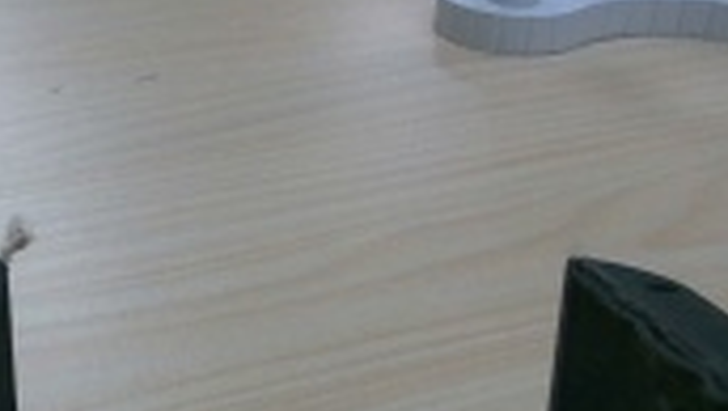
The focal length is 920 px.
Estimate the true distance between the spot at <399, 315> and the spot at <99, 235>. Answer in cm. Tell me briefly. Approximately 8.2 cm.
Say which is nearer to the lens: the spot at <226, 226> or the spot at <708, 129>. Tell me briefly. The spot at <226, 226>, it seems.
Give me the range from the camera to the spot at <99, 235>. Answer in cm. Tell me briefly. About 23.6 cm from the camera.
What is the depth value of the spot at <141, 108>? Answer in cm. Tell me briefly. It's roughly 30.6 cm from the lens.
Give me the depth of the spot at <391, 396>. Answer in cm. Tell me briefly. Approximately 19.2 cm.
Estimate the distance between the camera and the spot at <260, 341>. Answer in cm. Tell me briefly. 20.3 cm.
